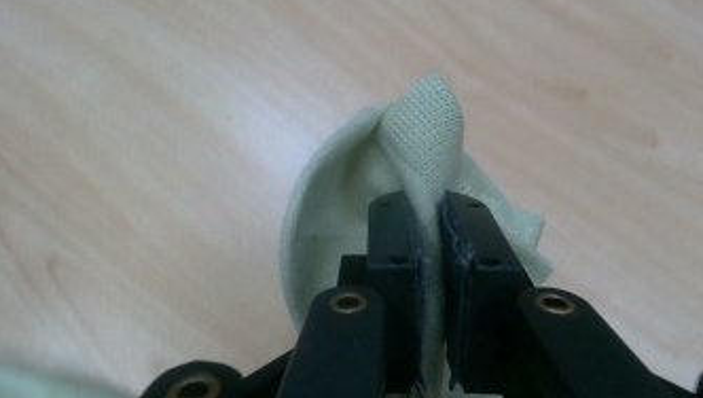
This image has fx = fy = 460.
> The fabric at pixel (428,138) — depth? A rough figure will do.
Roughly 0.10 m.
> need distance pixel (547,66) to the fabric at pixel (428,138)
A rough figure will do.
0.18 m
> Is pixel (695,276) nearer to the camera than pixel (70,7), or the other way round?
Pixel (695,276) is nearer the lens.
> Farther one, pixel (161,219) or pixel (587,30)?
That's pixel (587,30).
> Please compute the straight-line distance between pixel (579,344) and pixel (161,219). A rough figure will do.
About 0.17 m.
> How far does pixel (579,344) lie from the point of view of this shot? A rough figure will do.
0.06 m from the camera.
